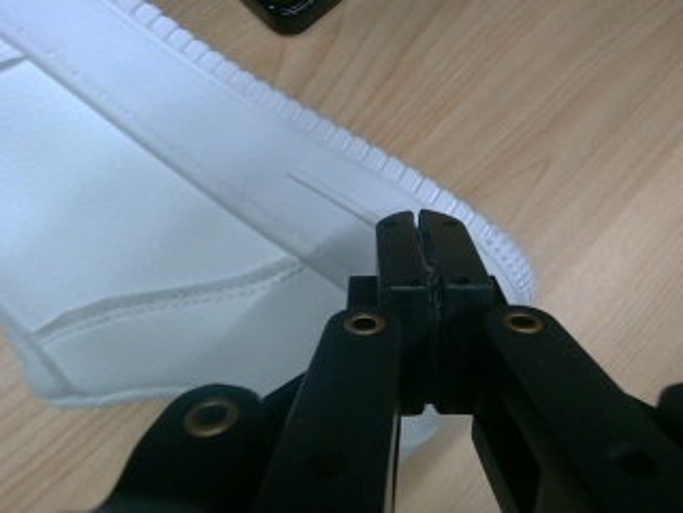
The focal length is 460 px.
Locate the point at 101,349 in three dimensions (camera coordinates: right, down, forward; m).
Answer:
(-0.091, 0.036, 0.185)

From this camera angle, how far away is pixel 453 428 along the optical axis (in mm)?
192

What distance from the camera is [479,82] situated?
0.219 m

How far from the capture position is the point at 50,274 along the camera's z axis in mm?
185

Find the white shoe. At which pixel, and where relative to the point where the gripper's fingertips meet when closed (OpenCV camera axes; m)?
(126, 244), offset (-0.096, 0.000, 0.078)

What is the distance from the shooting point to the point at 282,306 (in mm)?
185

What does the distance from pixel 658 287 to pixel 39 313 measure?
263mm

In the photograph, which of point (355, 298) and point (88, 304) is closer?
point (355, 298)

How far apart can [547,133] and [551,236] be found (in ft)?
0.166

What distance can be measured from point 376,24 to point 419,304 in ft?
0.601

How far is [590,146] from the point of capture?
21.5 centimetres

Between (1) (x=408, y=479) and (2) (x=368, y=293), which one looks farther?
(1) (x=408, y=479)

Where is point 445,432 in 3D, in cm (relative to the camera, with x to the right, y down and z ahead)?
(4.4, 7.4, 19.2)

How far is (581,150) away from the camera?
0.215 m

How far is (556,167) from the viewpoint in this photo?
0.213 m

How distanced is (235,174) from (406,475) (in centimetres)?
13.8

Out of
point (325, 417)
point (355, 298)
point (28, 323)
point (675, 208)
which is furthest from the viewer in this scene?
point (675, 208)

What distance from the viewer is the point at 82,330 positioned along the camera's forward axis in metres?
0.184
